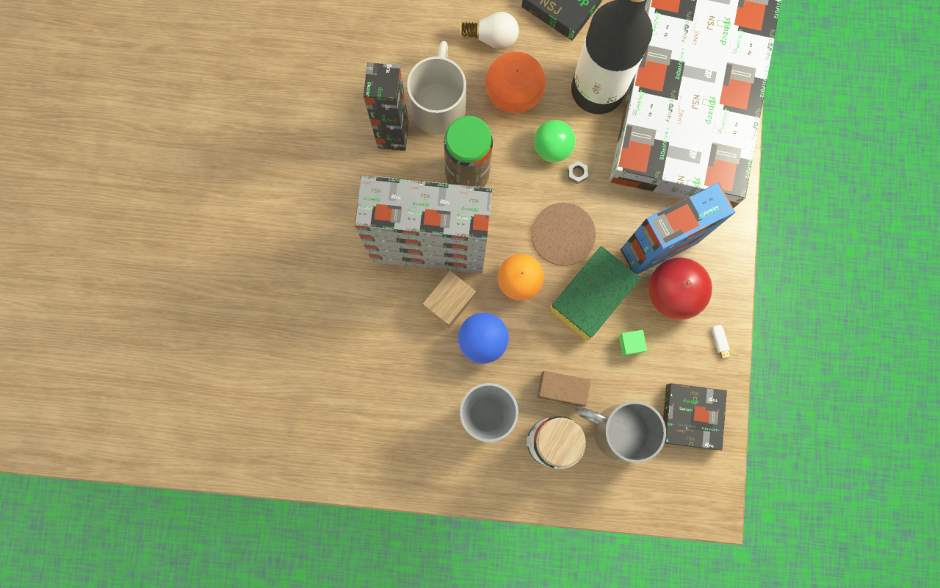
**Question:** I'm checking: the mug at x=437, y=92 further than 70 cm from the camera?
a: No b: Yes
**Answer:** b

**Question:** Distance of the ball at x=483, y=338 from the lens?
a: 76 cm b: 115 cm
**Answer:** b

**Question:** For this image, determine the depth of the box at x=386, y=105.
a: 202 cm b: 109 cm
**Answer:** b

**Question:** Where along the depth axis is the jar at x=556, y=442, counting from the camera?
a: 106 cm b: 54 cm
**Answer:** a

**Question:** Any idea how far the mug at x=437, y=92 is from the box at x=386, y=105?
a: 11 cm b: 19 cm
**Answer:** b

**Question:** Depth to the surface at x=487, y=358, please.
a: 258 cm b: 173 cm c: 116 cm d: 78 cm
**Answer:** c

